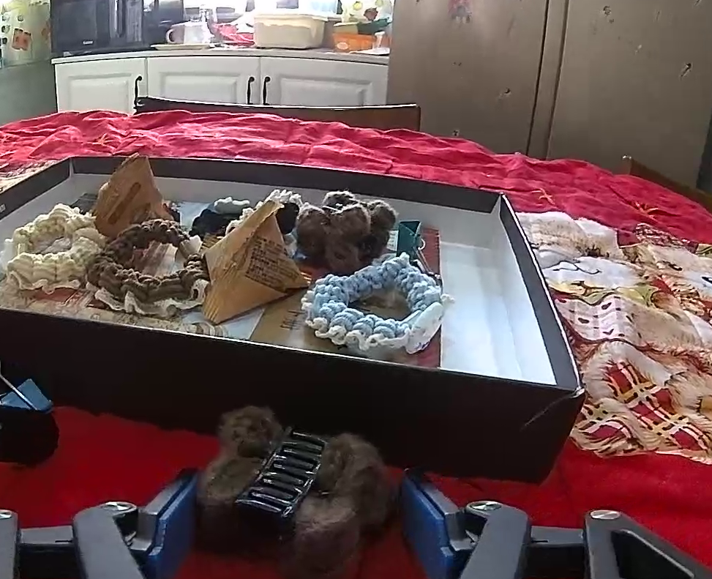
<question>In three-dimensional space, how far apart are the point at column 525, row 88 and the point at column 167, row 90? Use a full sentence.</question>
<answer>The segment joining the point at column 525, row 88 and the point at column 167, row 90 has a length of 127 centimeters.</answer>
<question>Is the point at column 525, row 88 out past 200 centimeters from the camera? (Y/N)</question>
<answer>N</answer>
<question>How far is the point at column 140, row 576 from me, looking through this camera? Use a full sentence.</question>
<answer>The point at column 140, row 576 lies at roughly 6 centimeters from the camera.</answer>
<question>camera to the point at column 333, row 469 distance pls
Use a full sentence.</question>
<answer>The distance between the lens and the point at column 333, row 469 is 15 centimeters.</answer>
